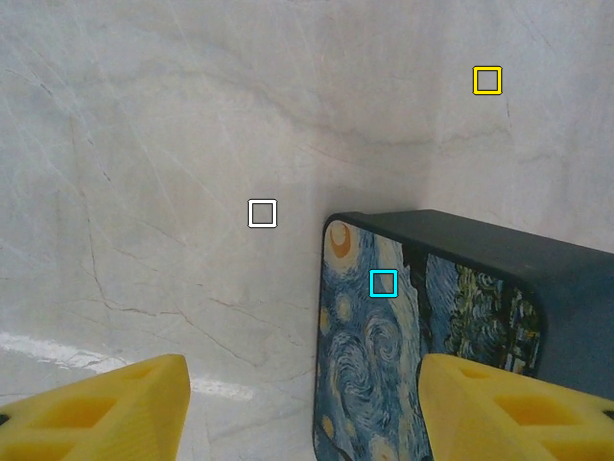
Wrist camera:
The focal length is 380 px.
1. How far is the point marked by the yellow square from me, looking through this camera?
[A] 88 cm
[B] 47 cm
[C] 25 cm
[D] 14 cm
C
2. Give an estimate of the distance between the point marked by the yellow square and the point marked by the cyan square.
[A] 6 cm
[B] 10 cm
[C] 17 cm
C
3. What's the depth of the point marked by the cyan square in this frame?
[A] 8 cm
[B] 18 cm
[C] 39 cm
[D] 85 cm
B
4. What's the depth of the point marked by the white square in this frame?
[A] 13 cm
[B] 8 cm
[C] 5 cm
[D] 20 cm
D
